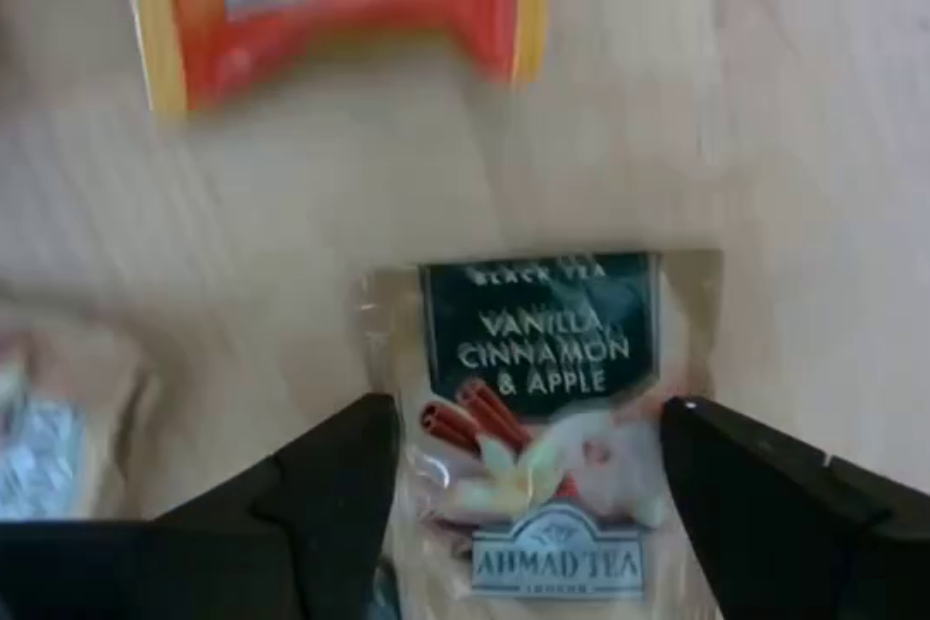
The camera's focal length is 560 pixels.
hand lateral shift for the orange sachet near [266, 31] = left: 4 centimeters
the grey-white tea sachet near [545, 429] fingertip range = 1 centimeter
